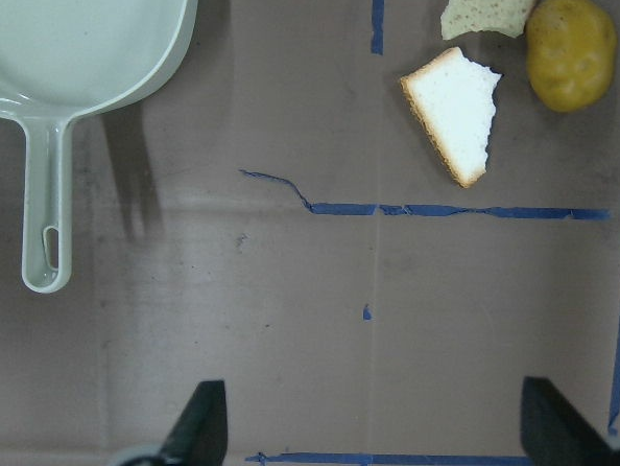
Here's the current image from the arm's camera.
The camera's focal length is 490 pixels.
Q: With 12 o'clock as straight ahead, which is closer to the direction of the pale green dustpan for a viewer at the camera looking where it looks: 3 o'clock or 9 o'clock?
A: 9 o'clock.
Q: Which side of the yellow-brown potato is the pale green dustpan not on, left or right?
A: Right.
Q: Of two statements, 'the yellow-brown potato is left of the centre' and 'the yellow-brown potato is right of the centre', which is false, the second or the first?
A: The first.
